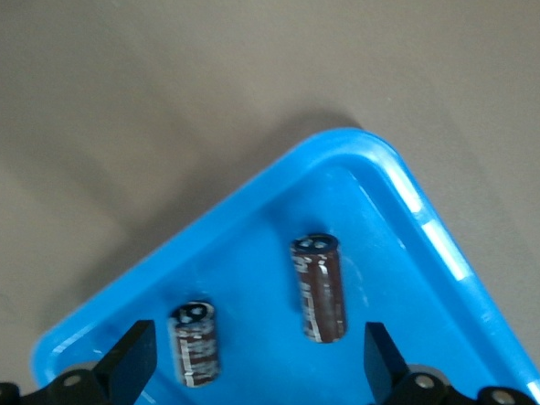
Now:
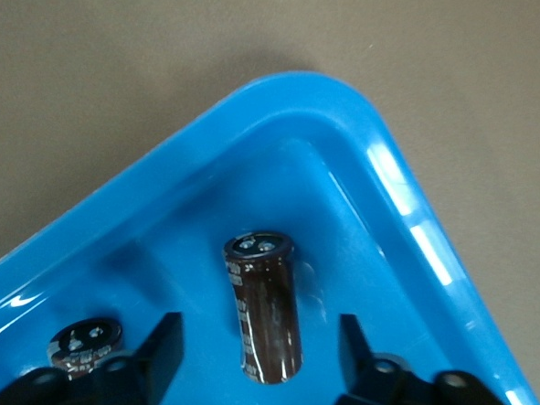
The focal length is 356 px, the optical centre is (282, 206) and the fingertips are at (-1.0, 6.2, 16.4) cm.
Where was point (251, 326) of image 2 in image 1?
[312, 301]
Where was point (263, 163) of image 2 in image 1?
[315, 185]
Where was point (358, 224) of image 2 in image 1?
[384, 225]
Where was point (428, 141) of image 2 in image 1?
[435, 162]
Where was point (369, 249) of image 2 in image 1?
[393, 243]
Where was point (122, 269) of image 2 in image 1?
[214, 264]
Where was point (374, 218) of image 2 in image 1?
[396, 221]
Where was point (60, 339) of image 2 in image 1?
[176, 316]
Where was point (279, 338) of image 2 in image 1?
[330, 309]
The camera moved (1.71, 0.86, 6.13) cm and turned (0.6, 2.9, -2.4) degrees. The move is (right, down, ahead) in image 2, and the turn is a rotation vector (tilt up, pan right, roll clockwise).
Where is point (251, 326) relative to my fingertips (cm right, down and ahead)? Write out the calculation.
Match in image 1: (312, 301)
Lens distortion: small
Corrected for the turn = (312, 301) rotated by (-0.6, -2.9, 2.4) degrees = (290, 306)
Parallax in x = 290 - 251 = 39 px
Pixels from centre = 290 - 282 = 8 px
Depth = (focal length * move right - pixels from centre * move ahead) / parallax = (356 * 1.71 - 8 * 6.13) / 39 = (608.76 - 49.04) / 39 = 559.72 / 39 = 14.4 cm
Right of the camera = (x - centre x) * depth / focal length = (251 - 282) * 14.4 / 356 = -1.3 cm
Down from the camera = (y - centre y) * depth / focal length = (326 - 206) * 14.4 / 356 = 4.9 cm
Offset = (right, down, depth) - fingertips = (-1.3, 4.9, 14.4) - (-1.0, 6.2, 16.4) = (-0.3, -1.3, -2.0) cm
Between the fingers? maybe
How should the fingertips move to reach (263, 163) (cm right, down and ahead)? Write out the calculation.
Match in image 1: (315, 185)
Lens distortion: small
Corrected for the turn = (315, 185) rotated by (-0.6, -2.9, 2.4) degrees = (298, 190)
Parallax in x = 298 - 263 = 35 px
Pixels from centre = 298 - 282 = 16 px
Depth = (focal length * move right - pixels from centre * move ahead) / parallax = (356 * 1.71 - 16 * 6.13) / 35 = (608.76 - 98.08) / 35 = 510.68 / 35 = 14.6 cm
Right of the camera = (x - centre x) * depth / focal length = (263 - 282) * 14.6 / 356 = -0.8 cm
Down from the camera = (y - centre y) * depth / focal length = (163 - 206) * 14.6 / 356 = -1.8 cm
Offset = (right, down, depth) - fingertips = (-0.8, -1.8, 14.6) - (-1.0, 6.2, 16.4) = (0.2, -8.0, -1.8) cm
Between the fingers? no
